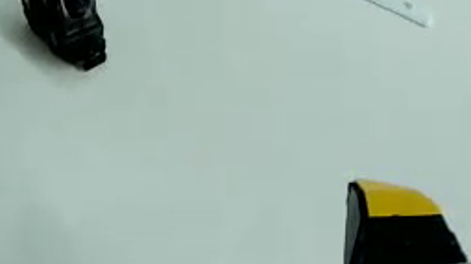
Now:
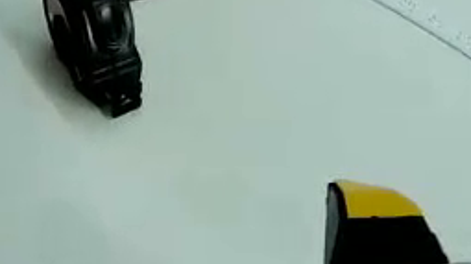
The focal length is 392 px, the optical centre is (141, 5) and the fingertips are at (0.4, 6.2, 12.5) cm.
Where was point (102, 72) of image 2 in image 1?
[74, 33]
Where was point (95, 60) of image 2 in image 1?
[67, 24]
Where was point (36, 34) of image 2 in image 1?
[11, 15]
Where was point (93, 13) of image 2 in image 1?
out of view
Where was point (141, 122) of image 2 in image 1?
[108, 72]
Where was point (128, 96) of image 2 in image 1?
[96, 51]
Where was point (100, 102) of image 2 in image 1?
[73, 59]
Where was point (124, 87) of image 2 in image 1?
[92, 45]
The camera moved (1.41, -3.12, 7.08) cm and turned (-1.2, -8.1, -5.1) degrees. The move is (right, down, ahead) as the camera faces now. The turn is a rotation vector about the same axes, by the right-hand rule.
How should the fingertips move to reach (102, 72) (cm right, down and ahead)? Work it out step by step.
Match in image 1: (74, 33)
Lens distortion: small
Corrected for the turn = (74, 33) rotated by (1.2, 8.1, 5.1) degrees = (128, 21)
Disparity in y = 21 - 72 = -51 px
Pixels from centre = 21 - 5 = 16 px
Depth = (focal length × move down - pixels from centre × move ahead) / disparity = (392 × (-3.12) - 16 × 7.08) / (-51) = (-1223.04 - 113.28) / (-51) = -1336.32 / (-51) = 26.2 cm
Right of the camera = (x - centre x) × depth / focal length = (102 - 141) × 26.2 / 392 = -2.6 cm
Down from the camera = (y - centre y) × depth / focal length = (72 - 5) × 26.2 / 392 = 4.5 cm
Offset = (right, down, depth) - fingertips = (-2.6, 4.5, 26.2) - (0.4, 6.2, 12.5) = (-3.0, -1.7, 13.7) cm
Would closing now pinch that exact spot? no
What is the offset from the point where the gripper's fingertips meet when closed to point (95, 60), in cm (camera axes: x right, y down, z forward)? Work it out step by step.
Match in image 1: (67, 24)
Lens distortion: small
Corrected for the turn = (67, 24) rotated by (1.2, 8.1, 5.1) degrees = (122, 11)
Disparity in y = 11 - 60 = -49 px
Pixels from centre = 11 - 5 = 6 px
Depth = (focal length × move down - pixels from centre × move ahead) / disparity = (392 × (-3.12) - 6 × 7.08) / (-49) = (-1223.04 - 42.48) / (-49) = -1265.52 / (-49) = 25.8 cm
Right of the camera = (x - centre x) × depth / focal length = (95 - 141) × 25.8 / 392 = -3.0 cm
Down from the camera = (y - centre y) × depth / focal length = (60 - 5) × 25.8 / 392 = 3.6 cm
Offset = (right, down, depth) - fingertips = (-3.0, 3.6, 25.8) - (0.4, 6.2, 12.5) = (-3.4, -2.6, 13.3) cm
Would closing now pinch that exact spot? no
